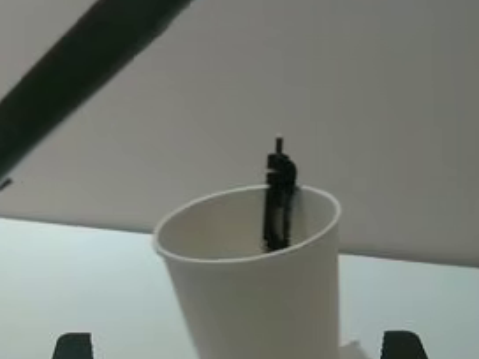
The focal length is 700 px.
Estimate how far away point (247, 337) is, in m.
0.301
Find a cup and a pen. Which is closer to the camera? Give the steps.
Cup: at (259, 331), depth ≈ 29.9 cm
Pen: at (94, 39), depth ≈ 15.4 cm
Depths: 15.4 < 29.9
Closer: pen
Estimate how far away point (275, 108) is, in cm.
51.2
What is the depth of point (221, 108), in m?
0.540
